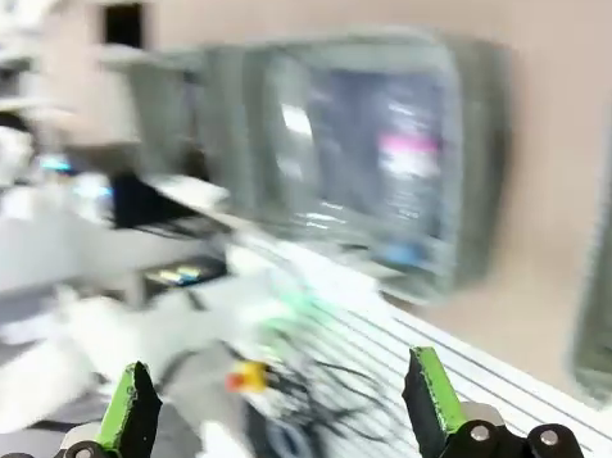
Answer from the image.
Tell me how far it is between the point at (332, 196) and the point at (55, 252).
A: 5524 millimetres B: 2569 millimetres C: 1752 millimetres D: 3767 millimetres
A
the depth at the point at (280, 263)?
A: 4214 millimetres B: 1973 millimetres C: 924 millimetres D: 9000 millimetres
C
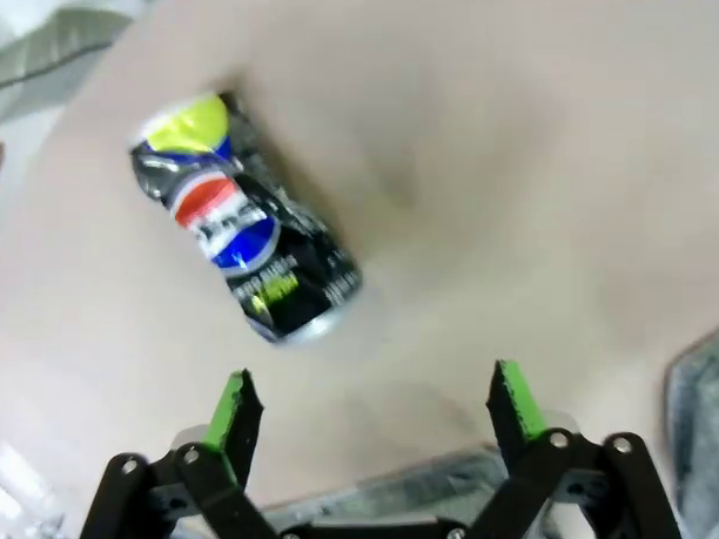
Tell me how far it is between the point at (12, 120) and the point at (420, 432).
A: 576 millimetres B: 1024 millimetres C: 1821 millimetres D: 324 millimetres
D
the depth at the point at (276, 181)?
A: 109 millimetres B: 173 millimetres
B
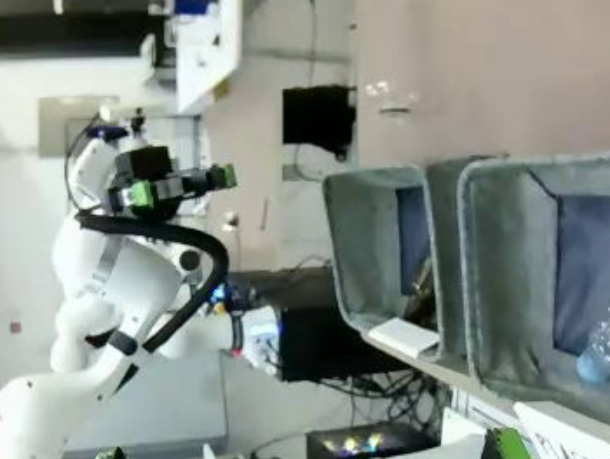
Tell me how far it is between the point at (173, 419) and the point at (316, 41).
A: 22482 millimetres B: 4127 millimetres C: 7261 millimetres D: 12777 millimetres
B
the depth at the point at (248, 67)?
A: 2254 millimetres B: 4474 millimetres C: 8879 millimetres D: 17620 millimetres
A
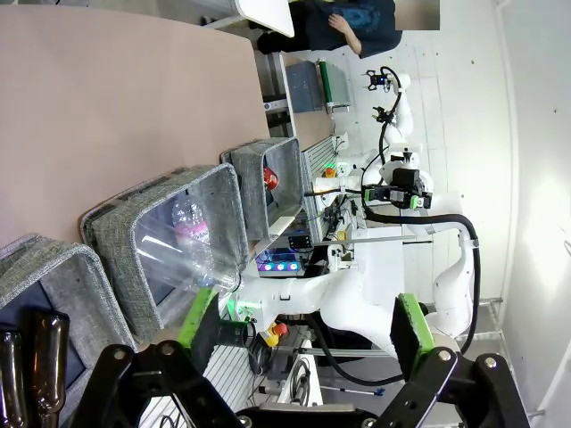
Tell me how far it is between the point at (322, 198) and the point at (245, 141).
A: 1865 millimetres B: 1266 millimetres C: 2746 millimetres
B
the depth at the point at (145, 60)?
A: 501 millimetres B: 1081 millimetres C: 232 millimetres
A
